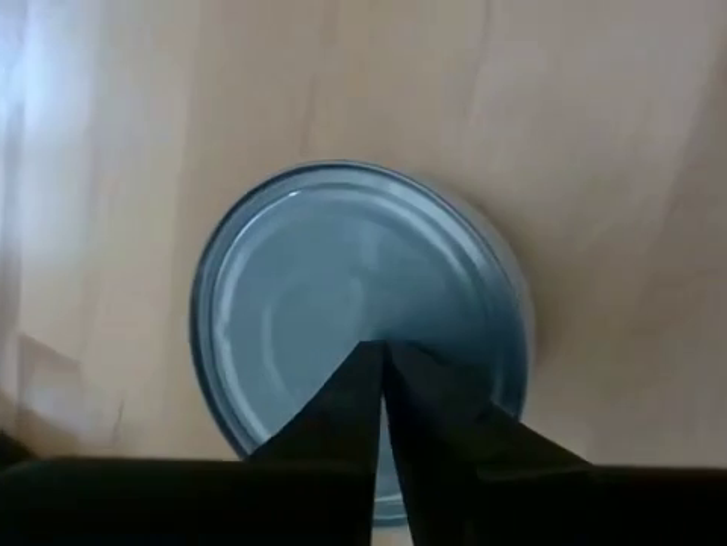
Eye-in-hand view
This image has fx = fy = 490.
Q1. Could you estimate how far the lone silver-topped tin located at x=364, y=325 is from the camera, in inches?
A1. The depth is 4.4 inches.

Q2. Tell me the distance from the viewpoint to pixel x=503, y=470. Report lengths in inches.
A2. I'd estimate 2.2 inches.

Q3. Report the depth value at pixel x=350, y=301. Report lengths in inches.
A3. 4.4 inches.

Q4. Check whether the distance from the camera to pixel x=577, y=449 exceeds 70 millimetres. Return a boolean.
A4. true

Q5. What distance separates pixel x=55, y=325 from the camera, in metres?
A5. Its depth is about 0.203 metres.

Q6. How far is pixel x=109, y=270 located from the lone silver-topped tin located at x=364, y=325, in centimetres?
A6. Looks like 12.3 centimetres.

